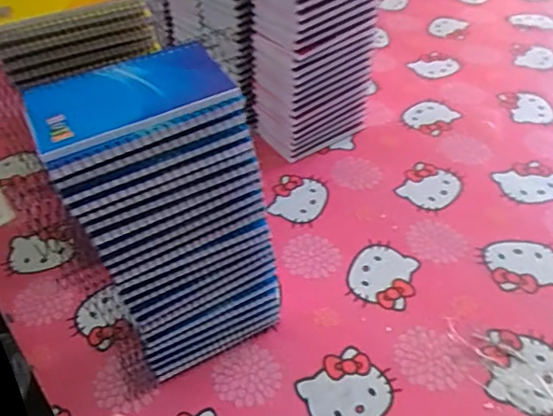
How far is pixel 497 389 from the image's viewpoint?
48.6 cm

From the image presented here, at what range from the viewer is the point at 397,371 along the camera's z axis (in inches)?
19.85

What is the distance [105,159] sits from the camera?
0.333 meters

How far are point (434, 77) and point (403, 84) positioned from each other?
0.200ft

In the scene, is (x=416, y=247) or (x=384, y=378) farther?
(x=416, y=247)

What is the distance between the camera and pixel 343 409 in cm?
48.1

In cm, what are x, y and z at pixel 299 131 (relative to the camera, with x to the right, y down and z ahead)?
(3.0, -10.0, 70.8)

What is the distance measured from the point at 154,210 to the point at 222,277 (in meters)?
0.108

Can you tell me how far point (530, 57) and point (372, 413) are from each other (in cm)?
68.7

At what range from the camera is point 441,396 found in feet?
1.597

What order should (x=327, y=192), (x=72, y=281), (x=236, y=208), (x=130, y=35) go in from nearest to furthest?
(x=236, y=208) < (x=130, y=35) < (x=72, y=281) < (x=327, y=192)

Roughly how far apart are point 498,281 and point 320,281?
19.0 cm

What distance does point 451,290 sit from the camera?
22.22 inches

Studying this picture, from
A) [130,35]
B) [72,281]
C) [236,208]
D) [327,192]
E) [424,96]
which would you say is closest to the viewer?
[236,208]

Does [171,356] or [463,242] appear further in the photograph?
[463,242]

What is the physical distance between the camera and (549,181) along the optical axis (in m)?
0.674

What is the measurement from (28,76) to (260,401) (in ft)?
1.165

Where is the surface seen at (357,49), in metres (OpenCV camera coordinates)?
(0.102, -0.200, 0.681)

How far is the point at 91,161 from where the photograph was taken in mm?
329

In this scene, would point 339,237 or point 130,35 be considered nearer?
point 130,35

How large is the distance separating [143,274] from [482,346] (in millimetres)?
327

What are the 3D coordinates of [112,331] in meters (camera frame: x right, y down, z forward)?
(-0.169, 0.127, 0.554)

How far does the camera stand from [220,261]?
45.0 cm
